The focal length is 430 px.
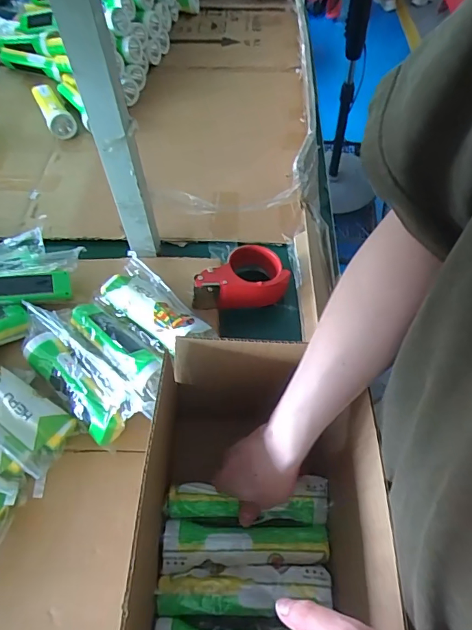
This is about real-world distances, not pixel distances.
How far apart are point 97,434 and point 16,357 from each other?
0.598 ft

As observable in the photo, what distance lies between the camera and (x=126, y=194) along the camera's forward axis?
59.9cm

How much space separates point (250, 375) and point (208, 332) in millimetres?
143

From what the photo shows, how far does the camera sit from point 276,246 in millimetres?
719

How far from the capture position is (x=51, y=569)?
0.461 metres

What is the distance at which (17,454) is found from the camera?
490 millimetres

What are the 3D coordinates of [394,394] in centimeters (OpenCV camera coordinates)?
(11.6, 5.8, 31.6)

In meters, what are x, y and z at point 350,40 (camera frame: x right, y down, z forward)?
(0.310, -0.742, 1.169)

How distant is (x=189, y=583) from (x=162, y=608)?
31mm

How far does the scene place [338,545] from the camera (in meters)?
0.420

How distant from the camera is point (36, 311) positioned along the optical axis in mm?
579

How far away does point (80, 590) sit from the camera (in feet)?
1.489

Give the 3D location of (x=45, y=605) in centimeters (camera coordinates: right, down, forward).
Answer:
(-19.6, 30.0, 44.6)

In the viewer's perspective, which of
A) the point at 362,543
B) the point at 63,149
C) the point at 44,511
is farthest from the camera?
the point at 63,149

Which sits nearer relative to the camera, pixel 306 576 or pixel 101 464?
pixel 306 576

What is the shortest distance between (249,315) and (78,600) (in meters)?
0.415

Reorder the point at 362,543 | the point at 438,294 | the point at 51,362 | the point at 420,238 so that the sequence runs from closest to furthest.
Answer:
the point at 438,294 < the point at 420,238 < the point at 362,543 < the point at 51,362

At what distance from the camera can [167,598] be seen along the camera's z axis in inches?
16.11

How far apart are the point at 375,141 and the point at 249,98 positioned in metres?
0.805

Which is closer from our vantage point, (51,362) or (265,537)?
(265,537)

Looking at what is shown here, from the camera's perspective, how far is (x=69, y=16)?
426mm

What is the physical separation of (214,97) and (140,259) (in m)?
0.506

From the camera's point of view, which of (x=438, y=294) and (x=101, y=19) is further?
(x=101, y=19)
